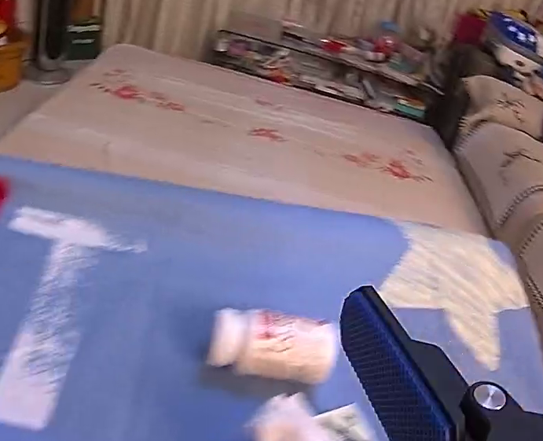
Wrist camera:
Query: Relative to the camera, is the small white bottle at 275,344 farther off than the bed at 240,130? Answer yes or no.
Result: No
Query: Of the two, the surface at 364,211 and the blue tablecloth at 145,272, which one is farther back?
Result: The surface at 364,211
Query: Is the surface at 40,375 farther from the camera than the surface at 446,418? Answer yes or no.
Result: Yes
